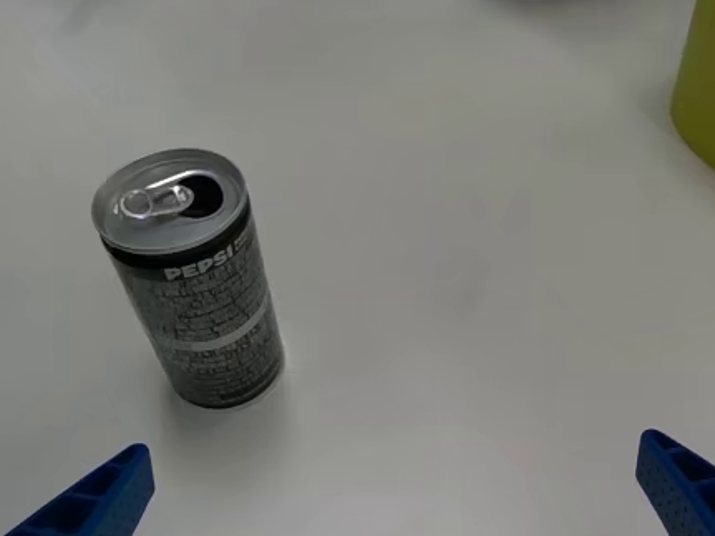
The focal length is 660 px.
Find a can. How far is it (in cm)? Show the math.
Position in the image: (191, 282)
Opposite edges: (132, 306), (259, 252)
Size in pixels = √((259 − 132)² + (306 − 252)²) = 138 px
Actual size ≈ 4.9 cm
Depth = focal length × actual size ÷ size in pixels = 660 × 4.9 ÷ 138 = 23.4 cm
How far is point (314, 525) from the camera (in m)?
0.25
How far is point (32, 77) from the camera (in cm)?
44.4
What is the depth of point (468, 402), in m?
0.29
